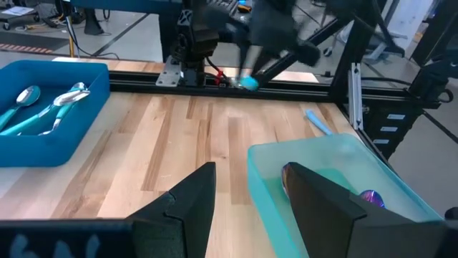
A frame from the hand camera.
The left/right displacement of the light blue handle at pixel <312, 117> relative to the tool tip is 168 mm to the right.
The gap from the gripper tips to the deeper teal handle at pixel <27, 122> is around 420 mm.
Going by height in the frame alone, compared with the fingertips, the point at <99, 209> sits lower.
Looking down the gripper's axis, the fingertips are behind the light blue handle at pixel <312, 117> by 396 mm.
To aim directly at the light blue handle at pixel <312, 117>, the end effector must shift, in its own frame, down.
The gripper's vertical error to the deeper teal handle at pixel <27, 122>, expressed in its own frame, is 56 mm down.
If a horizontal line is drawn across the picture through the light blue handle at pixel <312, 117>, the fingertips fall below it.
